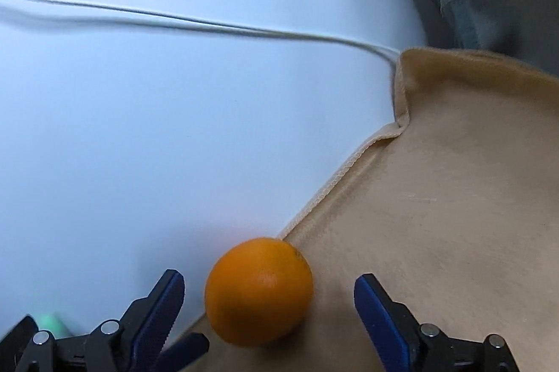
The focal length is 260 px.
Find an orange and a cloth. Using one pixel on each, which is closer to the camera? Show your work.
Orange: at (260, 291), depth ≈ 13.3 cm
Cloth: at (477, 235), depth ≈ 9.6 cm
Compare the depths: 9.6 < 13.3
Answer: cloth
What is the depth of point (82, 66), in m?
0.091
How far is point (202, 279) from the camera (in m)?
0.185
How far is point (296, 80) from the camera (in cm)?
13.2
